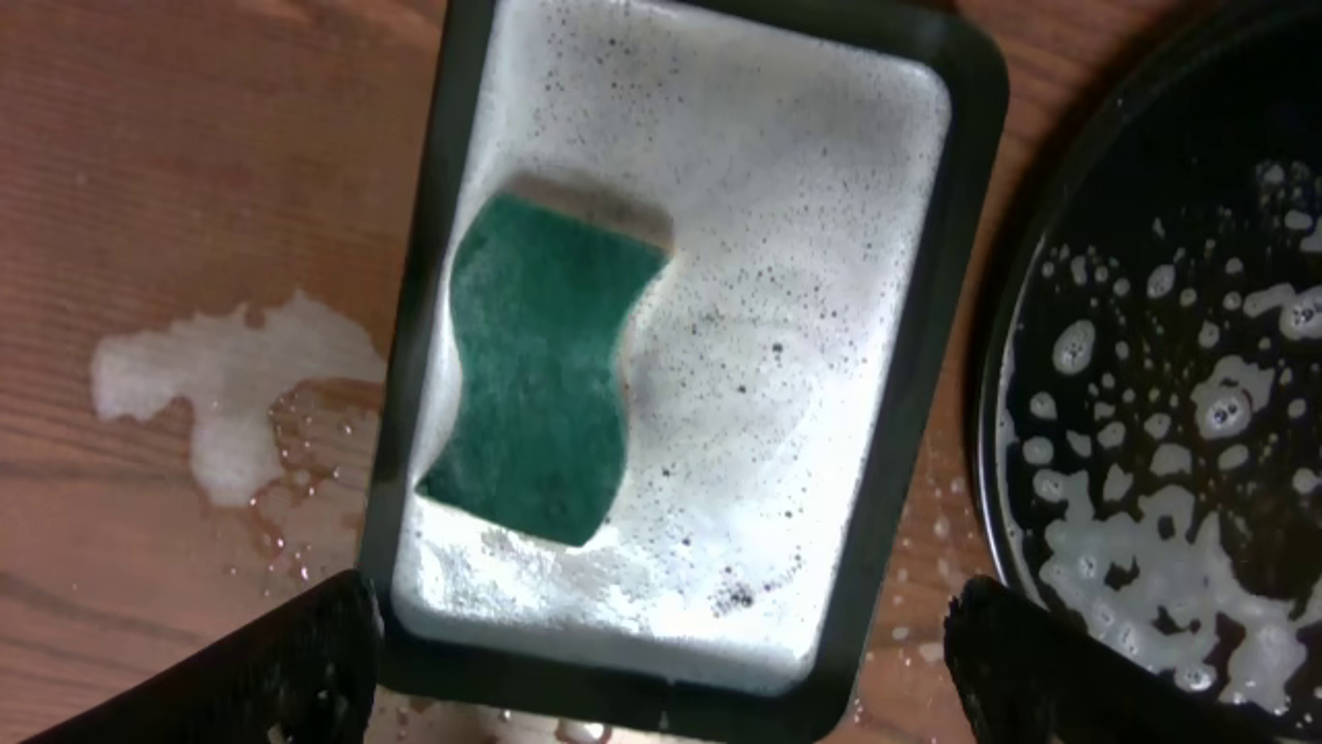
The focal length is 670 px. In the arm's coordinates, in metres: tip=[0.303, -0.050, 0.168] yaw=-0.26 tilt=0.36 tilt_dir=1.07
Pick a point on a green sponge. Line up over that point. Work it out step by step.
Green sponge: at (542, 373)
Going straight down, the gripper lands at: (627, 418)
Gap right in the picture ≈ -0.031 m
Gap up in the picture ≈ 0.018 m
Picture right, in the arm's axes = (cos(yaw), sin(yaw)) = (cos(-0.26), sin(-0.26)) = (0.966, -0.257)
Picture up, in the arm's axes = (-sin(yaw), cos(yaw)) = (0.257, 0.966)
Move = gap right × picture right + gap up × picture up = -0.031 × (0.966, -0.257) + 0.018 × (0.257, 0.966) = (-0.025, 0.025) m
New position = tip + move = (0.303, -0.050) + (-0.025, 0.025) = (0.278, -0.025) m
Length of the move = √((-0.025)² + 0.025²) = 0.035 m
Lined up before moving (within 0.02 m)? 0.035 ≥ 0.02, so no
